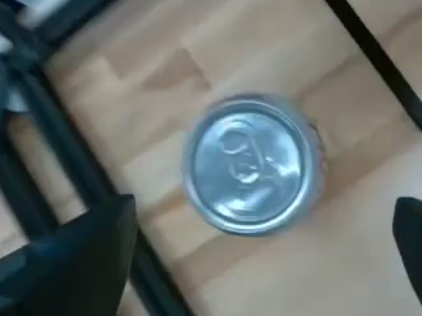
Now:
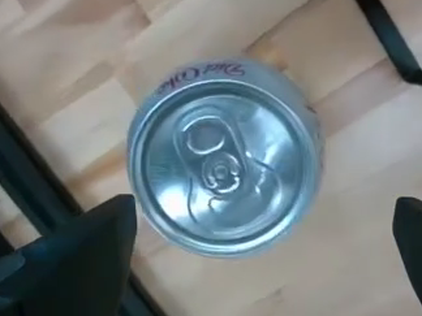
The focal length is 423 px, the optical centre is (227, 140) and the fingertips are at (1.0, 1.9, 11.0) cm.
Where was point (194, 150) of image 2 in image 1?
[225, 150]
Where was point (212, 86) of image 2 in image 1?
[241, 106]
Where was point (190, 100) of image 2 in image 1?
[225, 116]
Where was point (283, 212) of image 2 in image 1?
[290, 201]
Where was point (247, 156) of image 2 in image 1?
[263, 157]
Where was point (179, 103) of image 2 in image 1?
[217, 118]
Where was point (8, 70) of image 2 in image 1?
[103, 125]
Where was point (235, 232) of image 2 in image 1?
[254, 216]
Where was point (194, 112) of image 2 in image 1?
[227, 124]
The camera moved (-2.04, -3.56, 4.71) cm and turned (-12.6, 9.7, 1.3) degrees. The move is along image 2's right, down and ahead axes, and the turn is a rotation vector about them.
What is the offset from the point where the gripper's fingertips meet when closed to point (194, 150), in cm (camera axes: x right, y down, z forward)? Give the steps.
Match in image 1: (225, 150)
Lens distortion: small
With the camera's turn undone = (225, 150) rotated by (12.6, -9.7, -1.3) degrees = (151, 56)
Disparity in y = 56 - 150 = -94 px
Pixels from centre = 56 - 140 = -84 px
Depth = (focal length * move down - pixels from centre * move ahead) / disparity = (423 * (-3.56) - (-84) * 4.71) / (-94) = (-1505.88 - (-395.64)) / (-94) = -1110.24 / (-94) = 11.8 cm
Right of the camera = (x - centre x) * depth / focal length = (194 - 227) * 11.8 / 423 = -0.9 cm
Down from the camera = (y - centre y) * depth / focal length = (150 - 140) * 11.8 / 423 = 0.3 cm
From the fingertips = (right, down, depth) - fingertips = (-0.9, 0.3, 11.8) - (1.0, 1.9, 11.0) = (-1.9, -1.6, 0.8) cm
Between the fingers? maybe
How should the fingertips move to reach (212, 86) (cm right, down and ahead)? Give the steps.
Match in image 1: (241, 106)
Lens distortion: small
With the camera's turn undone = (241, 106) rotated by (12.6, -9.7, -1.3) degrees = (166, 9)
Disparity in y = 9 - 86 = -77 px
Pixels from centre = 9 - 140 = -131 px
Depth = (focal length * move down - pixels from centre * move ahead) / disparity = (423 * (-3.56) - (-131) * 4.71) / (-77) = (-1505.88 - (-617.01)) / (-77) = -888.87 / (-77) = 11.5 cm
Right of the camera = (x - centre x) * depth / focal length = (212 - 227) * 11.5 / 423 = -0.4 cm
Down from the camera = (y - centre y) * depth / focal length = (86 - 140) * 11.5 / 423 = -1.5 cm
From the fingertips = (right, down, depth) - fingertips = (-0.4, -1.5, 11.5) - (1.0, 1.9, 11.0) = (-1.4, -3.4, 0.5) cm
Between the fingers? no
